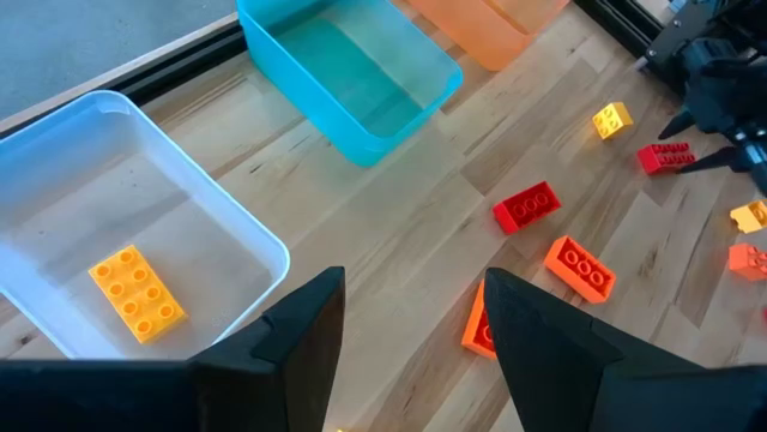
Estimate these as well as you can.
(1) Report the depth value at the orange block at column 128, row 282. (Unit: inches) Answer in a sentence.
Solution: Relative to the camera, the orange block at column 128, row 282 sits at a depth of 10.6 in.
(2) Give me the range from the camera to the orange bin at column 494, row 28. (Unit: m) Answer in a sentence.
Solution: The z-distance from the camera to the orange bin at column 494, row 28 is 0.425 m.
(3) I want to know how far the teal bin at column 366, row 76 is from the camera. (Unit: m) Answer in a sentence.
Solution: From the lens, the teal bin at column 366, row 76 is about 0.418 m away.
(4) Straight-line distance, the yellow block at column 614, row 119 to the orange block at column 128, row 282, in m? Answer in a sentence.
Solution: From the yellow block at column 614, row 119 to the orange block at column 128, row 282 it is 0.523 m.
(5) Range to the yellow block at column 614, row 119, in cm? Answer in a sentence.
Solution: The estimated depth of the yellow block at column 614, row 119 from the camera is 46.5 cm.
